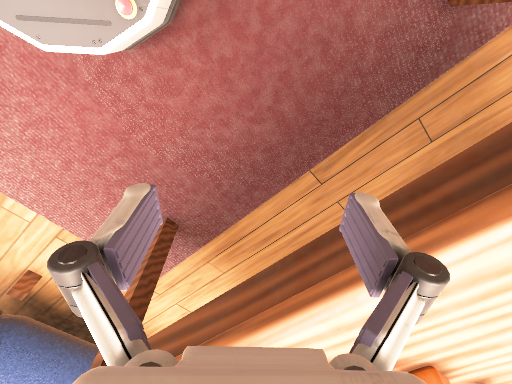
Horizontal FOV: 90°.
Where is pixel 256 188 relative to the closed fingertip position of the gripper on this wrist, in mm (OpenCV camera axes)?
(4, -23, 1017)

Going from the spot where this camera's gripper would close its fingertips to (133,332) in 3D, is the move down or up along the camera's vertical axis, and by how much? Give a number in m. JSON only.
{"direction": "down", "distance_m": 0.030}

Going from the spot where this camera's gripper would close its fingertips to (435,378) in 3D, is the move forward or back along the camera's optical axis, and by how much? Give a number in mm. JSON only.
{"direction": "forward", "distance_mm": 238}

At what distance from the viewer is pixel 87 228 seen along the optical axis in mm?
1282

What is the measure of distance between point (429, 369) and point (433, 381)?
0.015 metres

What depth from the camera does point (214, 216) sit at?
1241mm

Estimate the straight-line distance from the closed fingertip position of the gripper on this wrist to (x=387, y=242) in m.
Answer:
0.065

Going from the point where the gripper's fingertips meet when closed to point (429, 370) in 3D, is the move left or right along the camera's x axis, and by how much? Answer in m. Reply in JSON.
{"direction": "right", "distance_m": 0.260}

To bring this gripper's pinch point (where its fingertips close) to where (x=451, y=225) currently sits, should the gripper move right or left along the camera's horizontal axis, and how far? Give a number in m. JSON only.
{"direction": "right", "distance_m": 0.210}

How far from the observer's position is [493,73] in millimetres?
905

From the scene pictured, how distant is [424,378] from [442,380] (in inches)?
0.91

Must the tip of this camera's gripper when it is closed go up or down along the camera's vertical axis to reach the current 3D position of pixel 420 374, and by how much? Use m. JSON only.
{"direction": "down", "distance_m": 0.267}

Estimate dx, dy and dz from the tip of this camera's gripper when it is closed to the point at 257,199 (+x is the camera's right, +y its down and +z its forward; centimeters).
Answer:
(0.9, 2.7, 105.0)

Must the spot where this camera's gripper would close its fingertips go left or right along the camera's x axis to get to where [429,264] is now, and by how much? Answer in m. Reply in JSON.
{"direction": "right", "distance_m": 0.063}

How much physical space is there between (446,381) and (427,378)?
0.040 meters

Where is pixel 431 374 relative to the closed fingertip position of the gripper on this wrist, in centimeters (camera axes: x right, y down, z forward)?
(26.0, 26.1, 24.4)

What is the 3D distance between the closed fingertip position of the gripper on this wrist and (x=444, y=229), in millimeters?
251

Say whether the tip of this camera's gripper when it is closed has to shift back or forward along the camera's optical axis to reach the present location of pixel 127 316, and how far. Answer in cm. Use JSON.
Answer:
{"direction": "back", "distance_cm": 6.5}

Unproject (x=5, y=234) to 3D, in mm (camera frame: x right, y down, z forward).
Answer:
(-1281, 217, 1320)

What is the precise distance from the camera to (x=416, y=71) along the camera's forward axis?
2.920ft
